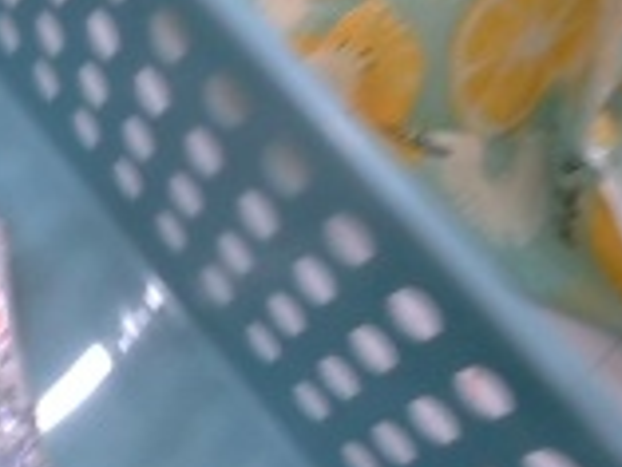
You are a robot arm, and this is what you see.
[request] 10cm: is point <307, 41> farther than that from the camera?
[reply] yes
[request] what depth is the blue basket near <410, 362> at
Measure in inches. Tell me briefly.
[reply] The blue basket near <410, 362> sits 5.4in from the camera.
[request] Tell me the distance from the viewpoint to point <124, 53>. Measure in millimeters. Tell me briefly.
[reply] Point <124, 53> appears at a camera distance of 153mm.
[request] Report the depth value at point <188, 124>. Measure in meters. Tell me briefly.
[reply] The z-distance from the camera to point <188, 124> is 0.150m.
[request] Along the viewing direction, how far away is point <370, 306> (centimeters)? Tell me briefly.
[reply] The z-distance from the camera to point <370, 306> is 13.9cm.
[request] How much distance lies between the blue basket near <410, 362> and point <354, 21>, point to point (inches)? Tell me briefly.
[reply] The vector from the blue basket near <410, 362> to point <354, 21> has a length of 3.6in.
